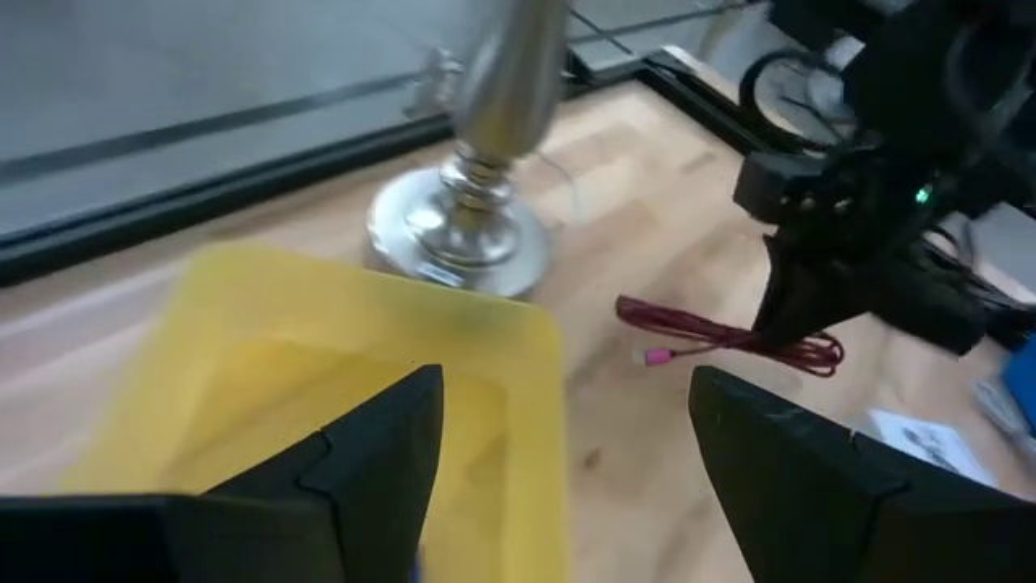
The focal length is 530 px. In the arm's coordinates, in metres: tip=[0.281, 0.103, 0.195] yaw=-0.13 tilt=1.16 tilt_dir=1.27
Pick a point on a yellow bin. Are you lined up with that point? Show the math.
Yellow bin: at (293, 332)
Where the gripper would land if lowered vertically: below the picture
Offset right in the picture ≈ -0.084 m
Offset up in the picture ≈ 0.130 m
Picture right, in the arm's axes = (cos(yaw), sin(yaw)) = (cos(-0.13), sin(-0.13)) = (0.992, -0.130)
Picture up, in the arm's axes = (-sin(yaw), cos(yaw)) = (0.130, 0.992)
Move = offset right * picture right + offset up * picture up = -0.084 * (0.992, -0.130) + 0.130 * (0.130, 0.992) = (-0.066, 0.140) m
New position = tip + move = (0.281, 0.103) + (-0.066, 0.140) = (0.215, 0.243) m
Length of the move = sqrt((-0.066)^2 + 0.140^2) = 0.155 m
Lined up (within 0.02 m)? 0.155 >= 0.02, so no
